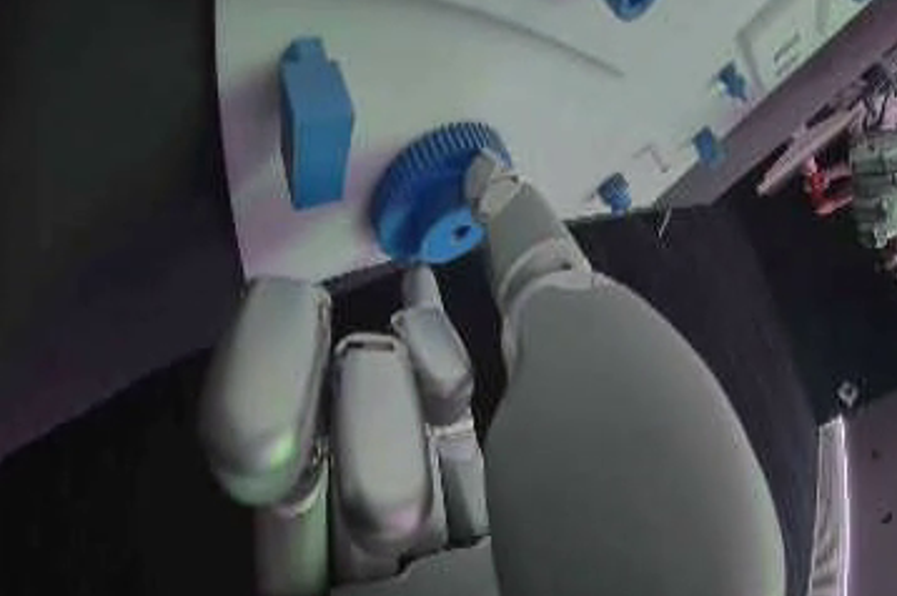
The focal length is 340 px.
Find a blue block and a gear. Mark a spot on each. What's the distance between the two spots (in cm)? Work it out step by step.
Blue block: pixel (311, 121), depth ~ 4.9 cm
Gear: pixel (432, 196), depth ~ 11.1 cm
Gap in the image plane ~ 1.4 cm
Depth gap = 11.1 - 4.9 = 6.2 cm
Straight-line distance = sqrt(gap in the image plane**2 + depth gap**2) = sqrt(1.4**2 + 6.2**2) = 6.4 cm
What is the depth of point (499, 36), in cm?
8.2
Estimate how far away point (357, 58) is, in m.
0.066
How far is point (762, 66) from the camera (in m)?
0.158
